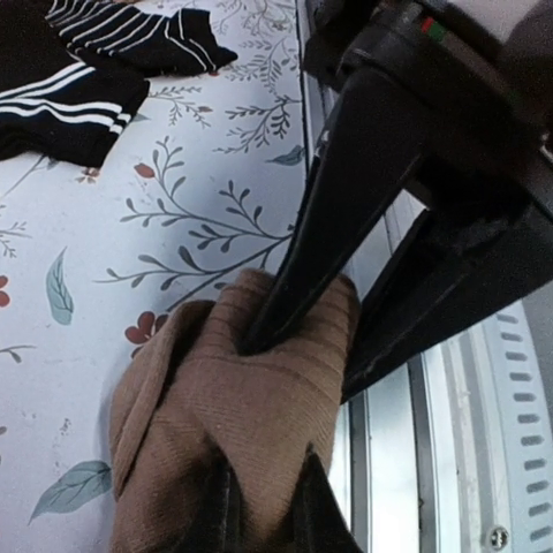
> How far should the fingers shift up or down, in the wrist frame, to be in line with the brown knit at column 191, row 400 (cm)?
2.1cm up
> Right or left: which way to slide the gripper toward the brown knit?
left
